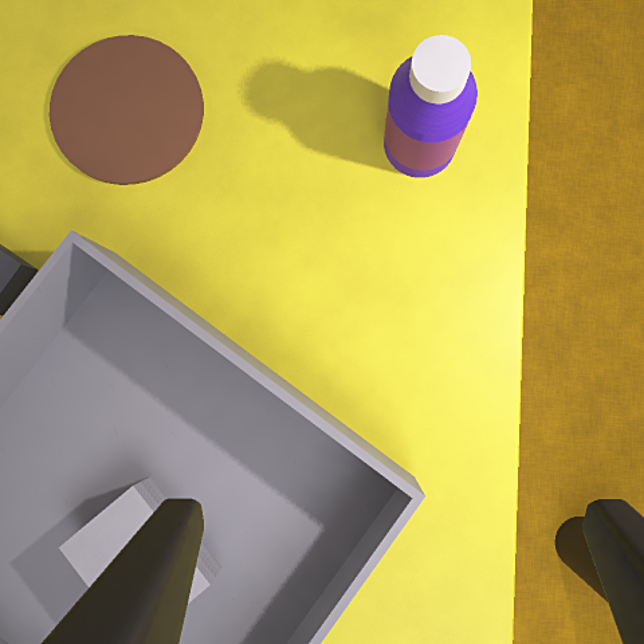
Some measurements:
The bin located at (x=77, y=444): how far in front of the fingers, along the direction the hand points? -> Approx. 8.1 inches.
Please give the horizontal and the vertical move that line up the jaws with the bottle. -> I'd say 1.3 inches right and 2.0 inches up.
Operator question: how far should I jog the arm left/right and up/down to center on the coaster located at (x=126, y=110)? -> 6.3 inches left and 1.4 inches up to line up with the coaster.
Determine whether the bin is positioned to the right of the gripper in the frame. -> no
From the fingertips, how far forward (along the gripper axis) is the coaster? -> 12.8 inches forward.
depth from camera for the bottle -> Roughly 12.1 inches from the viewpoint.
